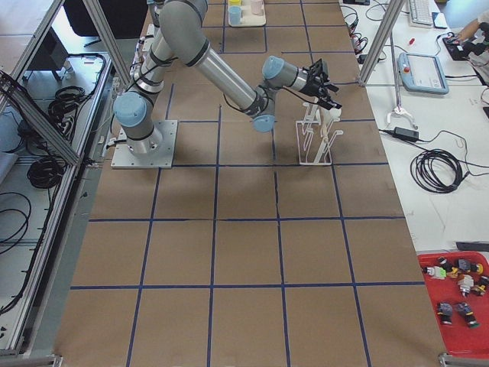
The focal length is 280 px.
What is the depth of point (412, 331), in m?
0.87
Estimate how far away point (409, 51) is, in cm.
164.3
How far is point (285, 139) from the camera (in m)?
1.25
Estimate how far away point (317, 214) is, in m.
1.07
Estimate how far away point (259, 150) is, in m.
1.22
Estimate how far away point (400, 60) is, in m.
1.56
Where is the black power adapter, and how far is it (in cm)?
(405, 133), 133.1 cm
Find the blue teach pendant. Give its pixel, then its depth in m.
(416, 72), 1.519 m
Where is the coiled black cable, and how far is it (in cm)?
(422, 170), 124.0 cm
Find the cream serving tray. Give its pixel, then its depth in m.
(249, 18), 1.687 m
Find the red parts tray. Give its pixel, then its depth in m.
(458, 281), 0.999 m
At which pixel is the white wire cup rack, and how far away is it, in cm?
(313, 148), 121.2 cm
